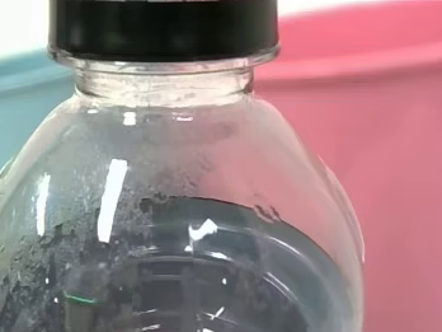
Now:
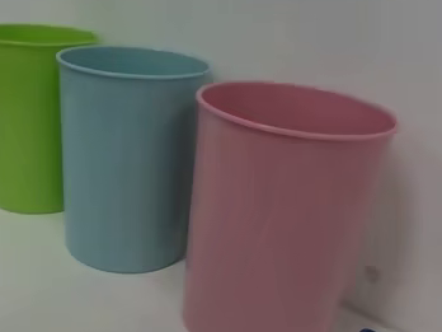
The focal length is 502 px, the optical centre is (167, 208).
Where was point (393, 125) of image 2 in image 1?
out of view
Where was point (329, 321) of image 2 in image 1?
out of view
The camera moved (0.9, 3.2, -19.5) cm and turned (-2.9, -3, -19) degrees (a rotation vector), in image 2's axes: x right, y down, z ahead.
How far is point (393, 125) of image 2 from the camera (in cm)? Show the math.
In image 1: out of view, so can't triangulate
Estimated depth ≈ 39.6 cm
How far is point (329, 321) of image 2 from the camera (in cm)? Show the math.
In image 1: out of view, so can't triangulate
Estimated depth ≈ 44.6 cm
